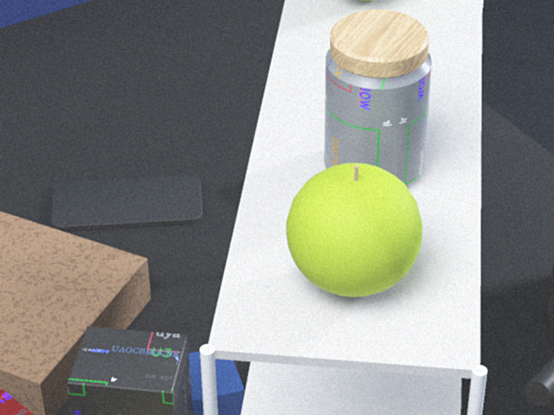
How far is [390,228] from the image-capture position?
2.630 ft

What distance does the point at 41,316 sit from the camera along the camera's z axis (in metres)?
1.278

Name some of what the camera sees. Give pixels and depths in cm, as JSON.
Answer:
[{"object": "jar", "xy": [377, 92], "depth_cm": 87.1}]

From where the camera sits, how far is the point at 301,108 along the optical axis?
3.297ft

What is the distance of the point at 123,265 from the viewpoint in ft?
4.373

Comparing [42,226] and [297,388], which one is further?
[42,226]

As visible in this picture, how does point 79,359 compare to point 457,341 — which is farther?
point 79,359

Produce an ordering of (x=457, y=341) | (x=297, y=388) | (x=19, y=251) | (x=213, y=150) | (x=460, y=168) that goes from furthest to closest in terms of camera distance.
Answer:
(x=213, y=150)
(x=19, y=251)
(x=297, y=388)
(x=460, y=168)
(x=457, y=341)

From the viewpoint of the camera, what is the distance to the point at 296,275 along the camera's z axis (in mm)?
863

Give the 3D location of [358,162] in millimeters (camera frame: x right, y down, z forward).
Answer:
(53, -30, 907)

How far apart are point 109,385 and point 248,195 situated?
0.688 ft

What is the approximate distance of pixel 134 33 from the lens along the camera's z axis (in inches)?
69.59

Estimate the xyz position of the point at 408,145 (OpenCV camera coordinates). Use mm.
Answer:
(85, -40, 903)

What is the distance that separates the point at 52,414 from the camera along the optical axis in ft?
4.097

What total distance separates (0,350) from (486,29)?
6.871 feet

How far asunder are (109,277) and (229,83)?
429 mm

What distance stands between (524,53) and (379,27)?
88.02 inches

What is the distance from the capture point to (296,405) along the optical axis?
101.4cm
